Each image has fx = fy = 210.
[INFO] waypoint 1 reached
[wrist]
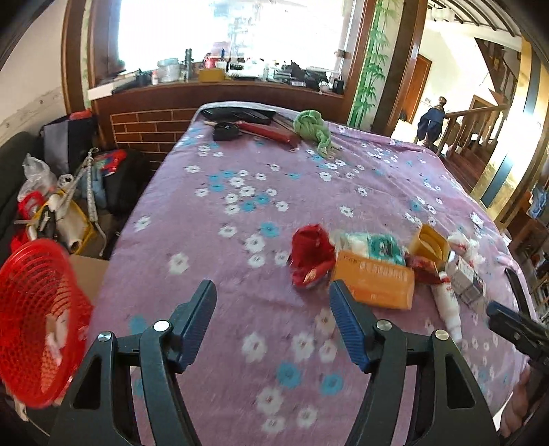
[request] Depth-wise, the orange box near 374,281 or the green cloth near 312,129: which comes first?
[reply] the orange box
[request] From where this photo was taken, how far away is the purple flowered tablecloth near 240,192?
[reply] 12.1 inches
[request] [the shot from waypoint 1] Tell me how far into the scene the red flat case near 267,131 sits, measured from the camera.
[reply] 17.4 inches
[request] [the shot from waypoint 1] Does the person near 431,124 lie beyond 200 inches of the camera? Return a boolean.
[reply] false
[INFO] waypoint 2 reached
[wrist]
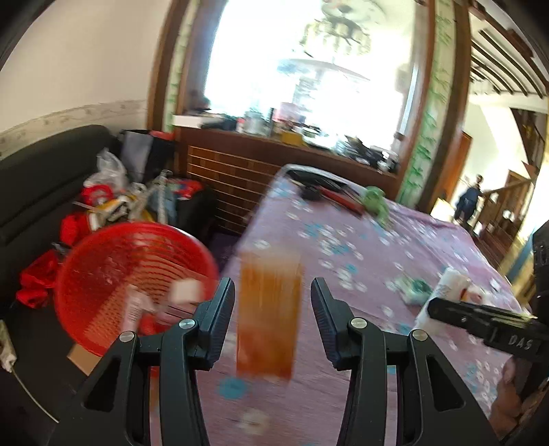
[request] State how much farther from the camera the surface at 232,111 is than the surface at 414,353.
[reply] 39.0 inches
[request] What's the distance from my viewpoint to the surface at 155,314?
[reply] 10.1 inches
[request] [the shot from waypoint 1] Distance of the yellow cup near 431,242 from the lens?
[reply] 11.0 inches
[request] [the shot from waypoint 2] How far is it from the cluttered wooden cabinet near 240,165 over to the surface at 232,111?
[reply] 14.0 inches
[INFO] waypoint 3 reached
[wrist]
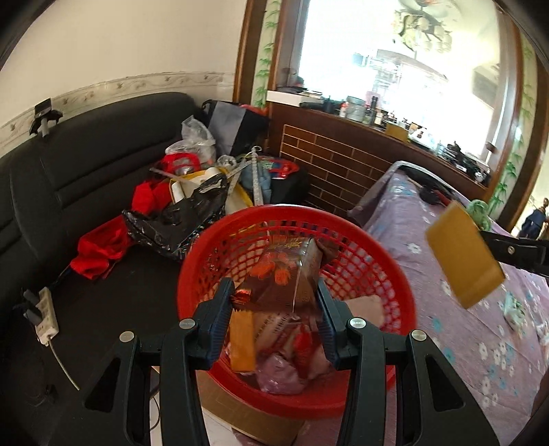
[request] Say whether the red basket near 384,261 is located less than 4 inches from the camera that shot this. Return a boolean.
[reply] false
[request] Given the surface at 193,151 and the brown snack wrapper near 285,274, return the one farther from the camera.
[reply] the surface at 193,151
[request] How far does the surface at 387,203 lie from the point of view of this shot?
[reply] 16.8 inches
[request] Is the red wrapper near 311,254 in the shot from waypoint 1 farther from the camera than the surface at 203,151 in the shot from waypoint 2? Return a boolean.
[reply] false
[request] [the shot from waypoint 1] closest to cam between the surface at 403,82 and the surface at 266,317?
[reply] the surface at 266,317
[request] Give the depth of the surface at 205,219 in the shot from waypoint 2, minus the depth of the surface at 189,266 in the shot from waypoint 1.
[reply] 32.2 inches
